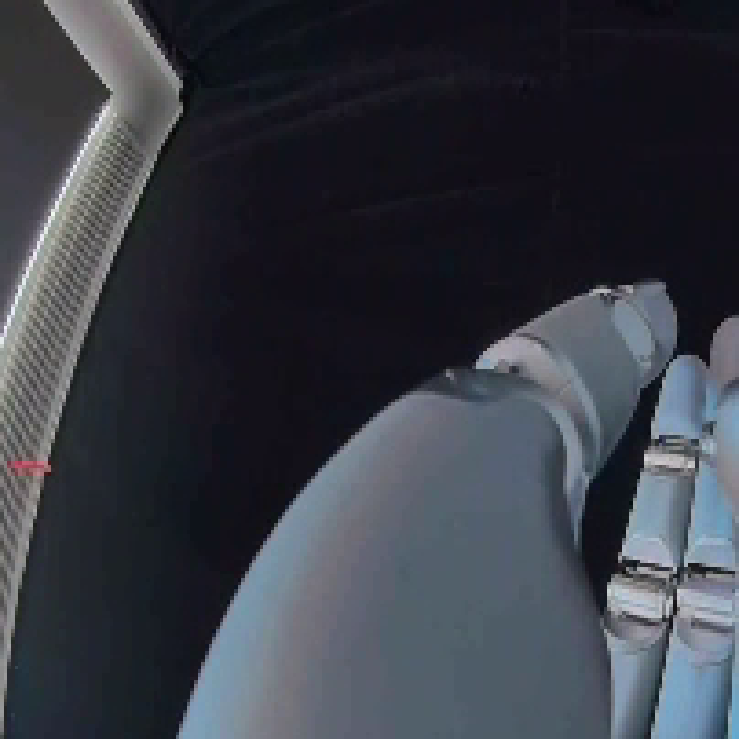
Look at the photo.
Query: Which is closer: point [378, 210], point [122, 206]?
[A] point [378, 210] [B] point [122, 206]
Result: A
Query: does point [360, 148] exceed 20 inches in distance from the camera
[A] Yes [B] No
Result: A
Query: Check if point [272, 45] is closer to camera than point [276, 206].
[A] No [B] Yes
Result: A
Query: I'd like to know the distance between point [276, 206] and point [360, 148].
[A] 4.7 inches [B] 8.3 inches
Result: B
